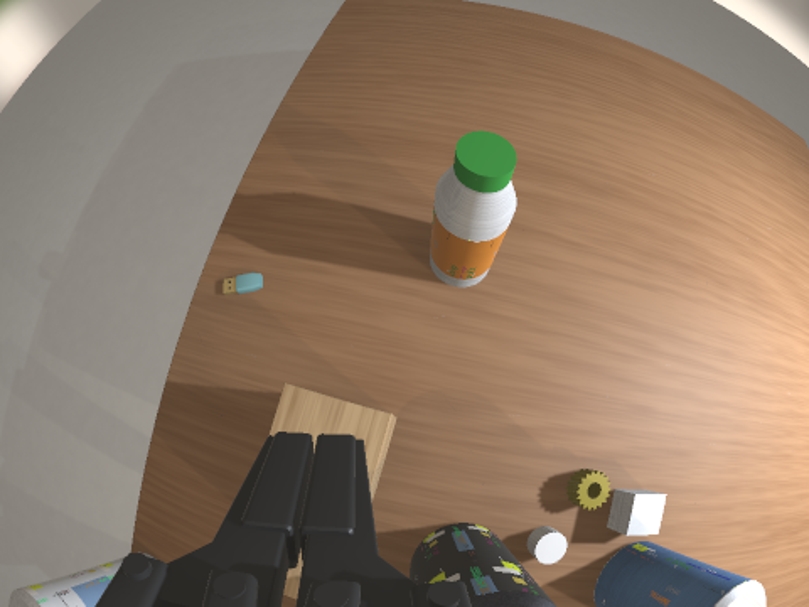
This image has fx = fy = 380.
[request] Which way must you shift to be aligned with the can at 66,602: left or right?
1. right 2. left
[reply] 2. left
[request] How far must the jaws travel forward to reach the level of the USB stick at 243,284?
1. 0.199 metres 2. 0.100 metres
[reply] 1. 0.199 metres
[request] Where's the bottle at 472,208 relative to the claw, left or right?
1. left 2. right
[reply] 2. right
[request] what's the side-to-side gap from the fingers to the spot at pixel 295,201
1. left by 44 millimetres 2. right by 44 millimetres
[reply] 1. left by 44 millimetres
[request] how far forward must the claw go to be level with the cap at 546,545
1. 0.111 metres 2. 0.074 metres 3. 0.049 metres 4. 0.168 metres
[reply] 2. 0.074 metres
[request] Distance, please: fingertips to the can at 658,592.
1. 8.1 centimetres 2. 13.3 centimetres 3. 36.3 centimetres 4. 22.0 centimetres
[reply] 4. 22.0 centimetres
